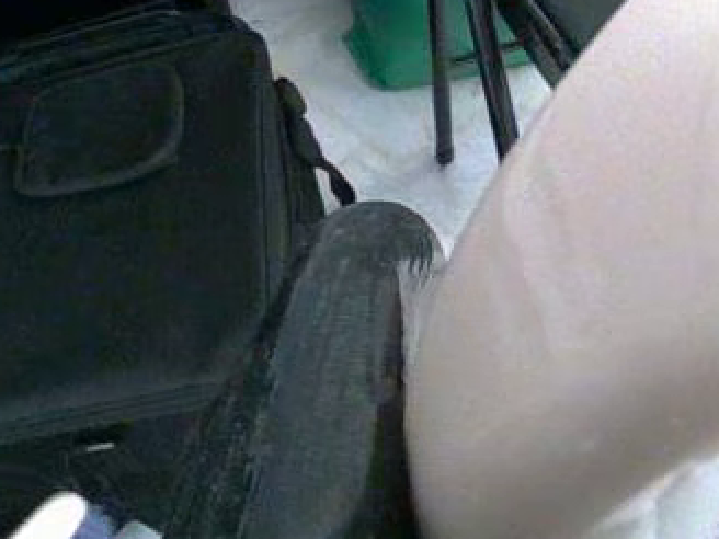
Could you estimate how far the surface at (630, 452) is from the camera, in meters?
Approx. 0.065 m.
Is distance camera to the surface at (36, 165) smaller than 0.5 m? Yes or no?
No.
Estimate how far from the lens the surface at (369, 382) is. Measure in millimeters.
Approx. 66 mm.
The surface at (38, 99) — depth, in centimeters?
Approx. 92.6 cm.
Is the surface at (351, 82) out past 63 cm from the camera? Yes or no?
Yes.
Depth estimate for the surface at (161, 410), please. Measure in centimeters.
Approx. 65.7 cm.
